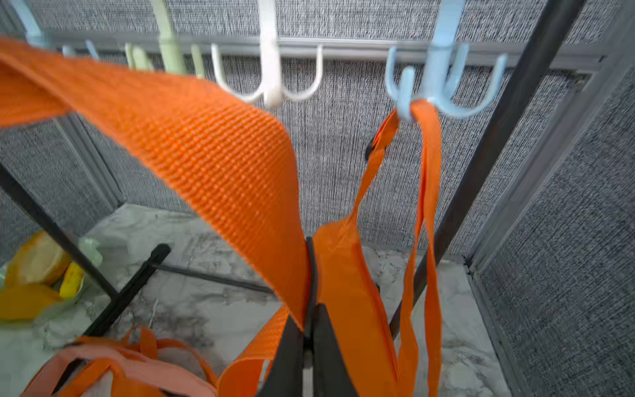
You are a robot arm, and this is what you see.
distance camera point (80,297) approximately 0.533 m
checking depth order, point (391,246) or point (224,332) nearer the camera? point (224,332)
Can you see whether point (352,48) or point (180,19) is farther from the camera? point (180,19)
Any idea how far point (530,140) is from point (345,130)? approximately 0.371 m
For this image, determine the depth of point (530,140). approximately 0.447 m
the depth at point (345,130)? approximately 0.520 m
